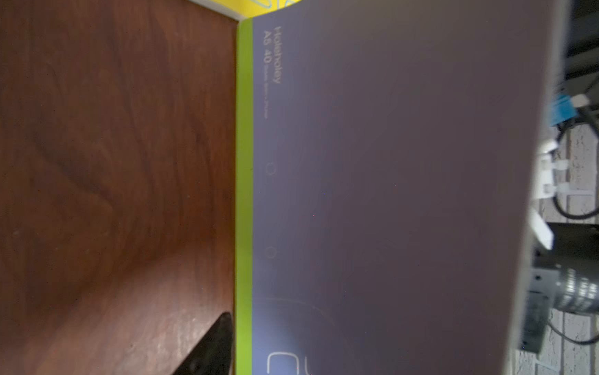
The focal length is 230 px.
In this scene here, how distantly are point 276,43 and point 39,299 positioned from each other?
148 mm

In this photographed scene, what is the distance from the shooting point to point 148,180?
0.116 metres

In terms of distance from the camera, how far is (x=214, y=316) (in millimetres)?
137

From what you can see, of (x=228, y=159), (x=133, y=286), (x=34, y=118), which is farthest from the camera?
(x=228, y=159)

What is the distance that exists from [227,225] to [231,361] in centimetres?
6.7

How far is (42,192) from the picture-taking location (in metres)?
0.095

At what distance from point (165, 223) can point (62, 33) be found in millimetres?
86

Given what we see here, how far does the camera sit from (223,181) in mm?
138

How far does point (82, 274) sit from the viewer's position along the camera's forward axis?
0.337ft

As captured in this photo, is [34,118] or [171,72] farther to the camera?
[171,72]

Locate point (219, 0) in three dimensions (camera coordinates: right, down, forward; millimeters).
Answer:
(-45, -99, 131)

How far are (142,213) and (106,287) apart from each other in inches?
1.30

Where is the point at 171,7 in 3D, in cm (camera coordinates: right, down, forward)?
(-6.6, -8.7, 12.0)

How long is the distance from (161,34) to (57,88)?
50 millimetres

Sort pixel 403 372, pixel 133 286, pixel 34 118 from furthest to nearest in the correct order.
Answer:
pixel 133 286 > pixel 34 118 > pixel 403 372

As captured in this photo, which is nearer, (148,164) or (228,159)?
(148,164)

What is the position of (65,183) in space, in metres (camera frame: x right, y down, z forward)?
(-0.097, -0.002, 0.099)

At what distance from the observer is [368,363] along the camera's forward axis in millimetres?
81

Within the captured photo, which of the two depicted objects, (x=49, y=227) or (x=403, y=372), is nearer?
(x=403, y=372)

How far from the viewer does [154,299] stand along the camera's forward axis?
0.119 meters

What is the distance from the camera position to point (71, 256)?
101mm

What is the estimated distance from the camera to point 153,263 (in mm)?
118

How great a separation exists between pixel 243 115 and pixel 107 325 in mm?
117
